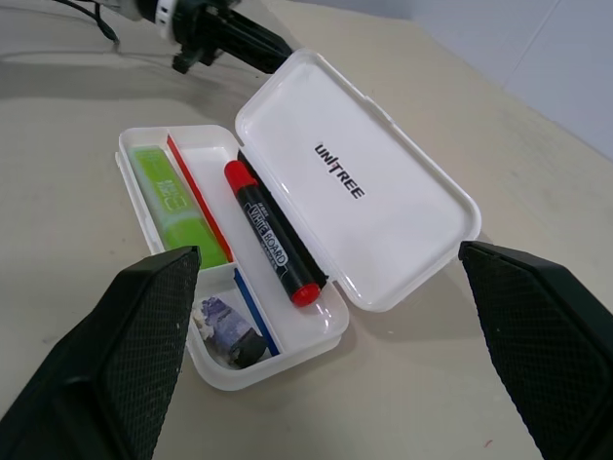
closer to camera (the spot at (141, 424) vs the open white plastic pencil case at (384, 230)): spot at (141, 424)
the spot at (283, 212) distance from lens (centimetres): 26.9
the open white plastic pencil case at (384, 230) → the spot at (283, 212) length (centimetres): 7.2
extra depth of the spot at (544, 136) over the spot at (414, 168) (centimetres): 30.3
